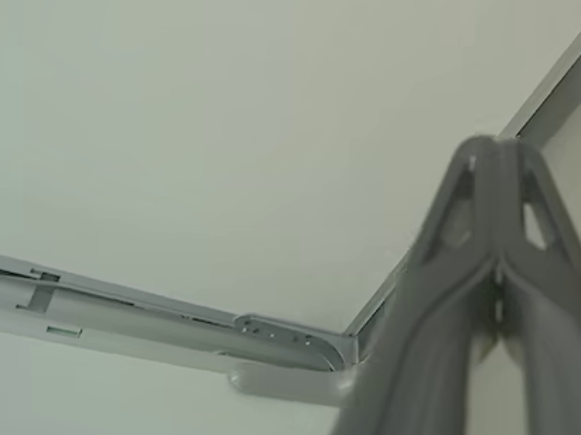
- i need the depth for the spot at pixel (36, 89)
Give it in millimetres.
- 824 millimetres
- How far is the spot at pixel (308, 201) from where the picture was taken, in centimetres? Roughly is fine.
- 93 centimetres
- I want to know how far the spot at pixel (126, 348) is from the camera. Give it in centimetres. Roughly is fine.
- 93 centimetres
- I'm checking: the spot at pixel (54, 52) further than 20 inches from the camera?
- yes
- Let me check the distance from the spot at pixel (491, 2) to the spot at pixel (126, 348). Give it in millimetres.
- 592 millimetres
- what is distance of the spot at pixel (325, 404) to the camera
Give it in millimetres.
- 990 millimetres
